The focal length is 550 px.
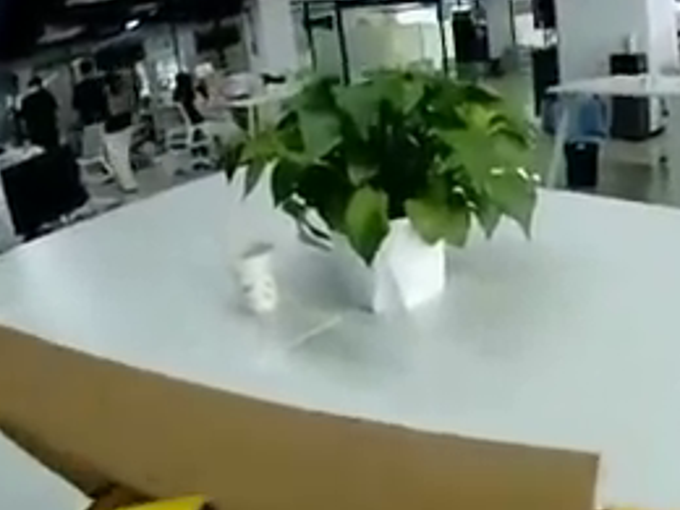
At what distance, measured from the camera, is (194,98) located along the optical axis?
5.37 meters

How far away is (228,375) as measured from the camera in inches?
24.17

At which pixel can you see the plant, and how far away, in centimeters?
[391,163], 58.6 centimeters

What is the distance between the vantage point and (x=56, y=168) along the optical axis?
2.53 meters

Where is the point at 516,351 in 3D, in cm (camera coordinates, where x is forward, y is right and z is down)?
(56.5, 18.9, 10.5)

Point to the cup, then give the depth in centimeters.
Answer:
[257, 278], 74.0 centimeters

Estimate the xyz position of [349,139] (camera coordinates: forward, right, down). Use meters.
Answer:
(0.573, 0.009, -0.121)

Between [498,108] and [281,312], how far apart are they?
1.279 feet

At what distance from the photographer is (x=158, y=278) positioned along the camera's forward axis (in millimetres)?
954

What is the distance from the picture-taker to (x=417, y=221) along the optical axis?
569 millimetres

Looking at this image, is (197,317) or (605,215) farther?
(605,215)

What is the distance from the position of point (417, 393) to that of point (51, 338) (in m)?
0.59

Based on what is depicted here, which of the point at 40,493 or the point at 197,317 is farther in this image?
the point at 197,317

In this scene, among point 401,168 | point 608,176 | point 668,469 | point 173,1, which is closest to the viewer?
point 668,469

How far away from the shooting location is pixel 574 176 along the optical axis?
3.86 metres

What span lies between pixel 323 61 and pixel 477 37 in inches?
69.11

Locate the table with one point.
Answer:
(665, 343)

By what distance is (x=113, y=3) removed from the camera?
5577mm

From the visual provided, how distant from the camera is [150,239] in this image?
1205 mm

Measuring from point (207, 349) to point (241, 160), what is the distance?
9.46 inches
